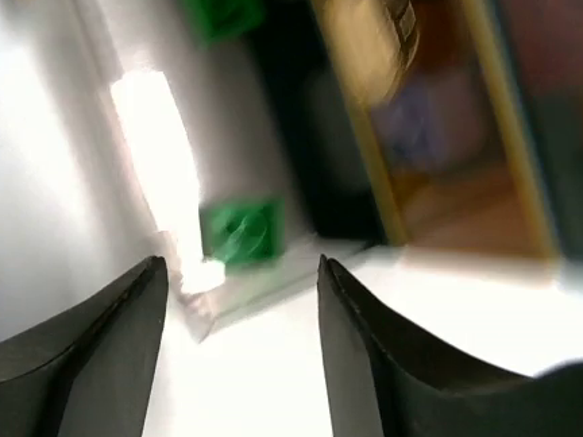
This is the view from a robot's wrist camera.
(1) The open drawer at (234, 130) — depth in inches? Roughly is fine.
Solution: Approx. 11 inches.
(2) Estimate depth: the spot at pixel (409, 6). Report lengths in inches. Roughly is fine.
Solution: Approx. 6 inches.
(3) How far from the camera would you say the spot at pixel (560, 310) is in inches? Roughly is fine.
Solution: Approx. 15 inches.
